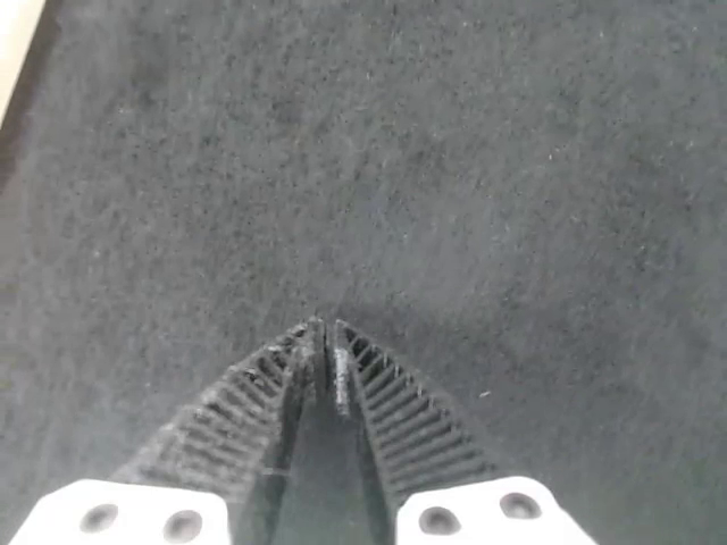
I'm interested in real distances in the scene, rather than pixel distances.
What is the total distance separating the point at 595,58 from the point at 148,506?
15.0cm

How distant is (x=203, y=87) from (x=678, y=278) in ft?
0.451

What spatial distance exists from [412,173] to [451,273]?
1.12 inches

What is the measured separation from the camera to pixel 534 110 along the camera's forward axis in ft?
0.463

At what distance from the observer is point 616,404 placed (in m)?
0.140

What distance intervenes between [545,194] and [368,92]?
5.5 centimetres

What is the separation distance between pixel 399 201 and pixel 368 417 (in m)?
0.062

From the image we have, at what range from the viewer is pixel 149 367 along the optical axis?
0.412 feet

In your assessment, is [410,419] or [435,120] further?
[435,120]

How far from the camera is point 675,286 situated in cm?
14.4

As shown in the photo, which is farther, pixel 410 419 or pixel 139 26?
pixel 139 26

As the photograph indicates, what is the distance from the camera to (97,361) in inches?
4.89

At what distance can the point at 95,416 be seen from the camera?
0.124 metres

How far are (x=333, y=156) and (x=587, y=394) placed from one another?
0.306 ft

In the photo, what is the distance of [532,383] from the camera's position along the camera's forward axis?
138mm

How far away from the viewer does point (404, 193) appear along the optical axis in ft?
0.446

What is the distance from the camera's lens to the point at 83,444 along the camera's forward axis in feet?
0.403

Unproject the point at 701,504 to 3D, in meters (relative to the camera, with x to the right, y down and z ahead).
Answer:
(0.095, 0.067, 0.142)

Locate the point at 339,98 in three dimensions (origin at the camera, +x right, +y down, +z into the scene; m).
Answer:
(-0.005, -0.043, 0.134)

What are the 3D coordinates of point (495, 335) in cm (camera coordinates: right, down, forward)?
(3.7, 1.9, 13.7)
